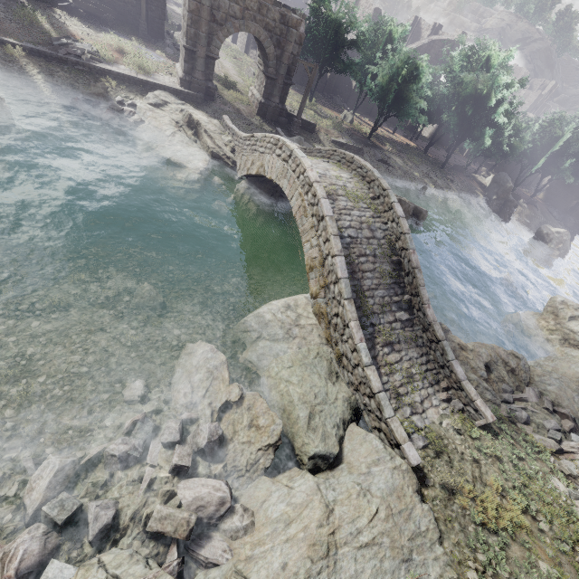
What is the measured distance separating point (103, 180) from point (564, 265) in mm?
46795

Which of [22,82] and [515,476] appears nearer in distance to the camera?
[515,476]

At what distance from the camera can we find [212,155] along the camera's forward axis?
1633 cm

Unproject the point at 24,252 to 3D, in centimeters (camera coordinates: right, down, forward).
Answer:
(-898, -124, 983)

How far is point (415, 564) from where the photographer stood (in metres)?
5.98

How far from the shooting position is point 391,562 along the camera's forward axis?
5.82m

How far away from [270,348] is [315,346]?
1495 millimetres

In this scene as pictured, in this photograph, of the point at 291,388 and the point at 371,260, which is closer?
the point at 291,388

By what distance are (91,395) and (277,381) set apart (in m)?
4.67

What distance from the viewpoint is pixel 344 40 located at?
2725cm

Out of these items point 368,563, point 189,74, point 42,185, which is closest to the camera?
point 368,563

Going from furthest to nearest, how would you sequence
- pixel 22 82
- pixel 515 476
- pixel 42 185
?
pixel 22 82 > pixel 42 185 > pixel 515 476

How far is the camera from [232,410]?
7.43 m

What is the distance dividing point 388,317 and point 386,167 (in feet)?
78.9

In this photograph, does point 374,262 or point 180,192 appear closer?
point 374,262

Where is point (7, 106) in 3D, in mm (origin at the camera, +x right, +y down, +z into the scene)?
(-12571, -8172, 12914)

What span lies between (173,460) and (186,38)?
75.4 feet

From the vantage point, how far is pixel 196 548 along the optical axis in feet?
17.6

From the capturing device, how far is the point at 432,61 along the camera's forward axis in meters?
43.8

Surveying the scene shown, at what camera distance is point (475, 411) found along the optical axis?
31.4 ft

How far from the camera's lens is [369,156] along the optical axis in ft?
94.8

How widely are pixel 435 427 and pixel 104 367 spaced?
989cm

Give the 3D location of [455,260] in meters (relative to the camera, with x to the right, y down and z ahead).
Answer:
(13.86, -2.45, 24.17)
